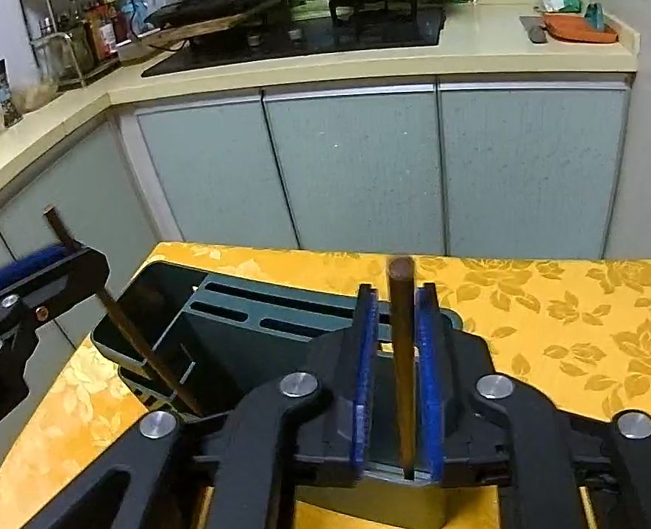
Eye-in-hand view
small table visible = Yes
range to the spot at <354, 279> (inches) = 19
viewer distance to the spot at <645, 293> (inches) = 15
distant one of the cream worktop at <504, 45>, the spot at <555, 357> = cream worktop at <504, 45>
